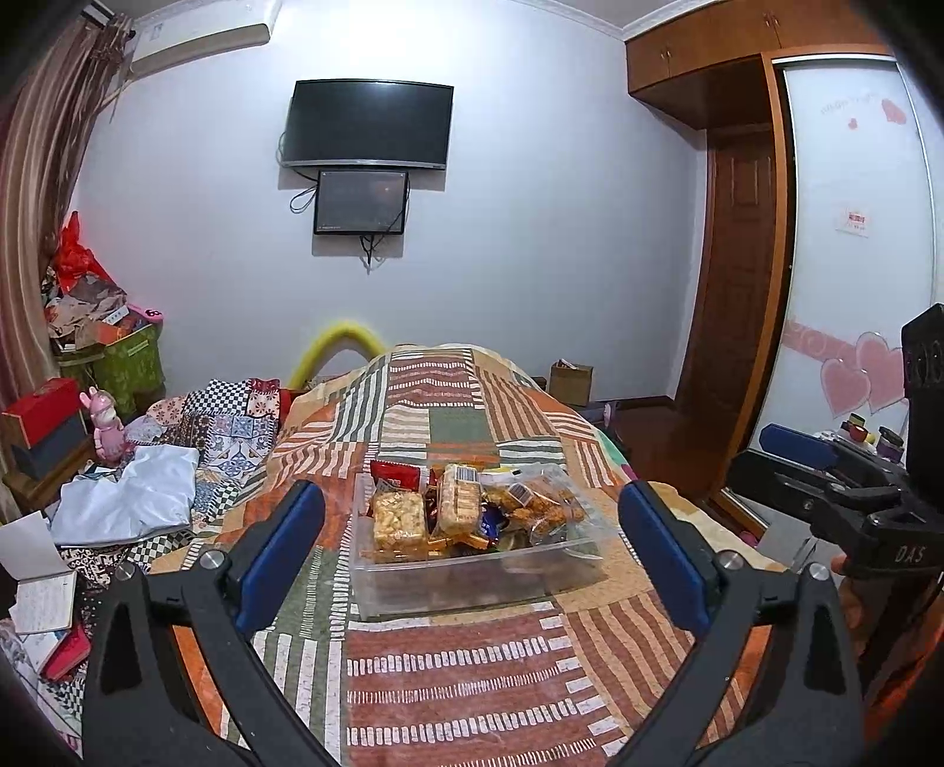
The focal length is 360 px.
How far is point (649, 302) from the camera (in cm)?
207.4
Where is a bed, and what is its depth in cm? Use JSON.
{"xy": [459, 678], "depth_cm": 22.1}
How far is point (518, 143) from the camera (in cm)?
150.8
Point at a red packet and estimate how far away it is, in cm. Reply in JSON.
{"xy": [400, 472], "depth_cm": 35.3}
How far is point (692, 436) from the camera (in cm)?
203.7
